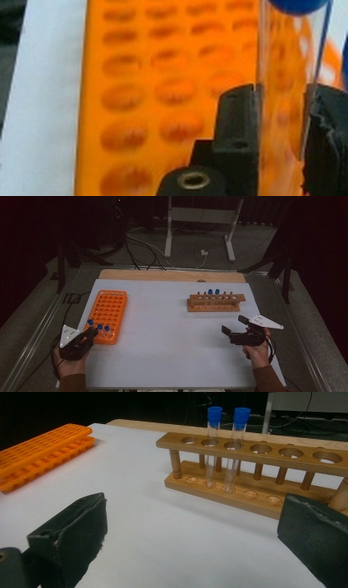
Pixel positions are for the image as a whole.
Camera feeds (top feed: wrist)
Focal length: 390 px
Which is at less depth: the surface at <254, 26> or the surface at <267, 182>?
surface at <267, 182>
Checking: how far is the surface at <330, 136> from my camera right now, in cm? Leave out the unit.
7.8
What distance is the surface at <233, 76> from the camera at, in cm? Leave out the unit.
18.5
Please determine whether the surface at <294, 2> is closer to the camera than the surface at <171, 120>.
yes
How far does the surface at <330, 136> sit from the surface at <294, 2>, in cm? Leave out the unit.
3.0
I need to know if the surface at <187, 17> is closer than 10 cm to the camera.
no
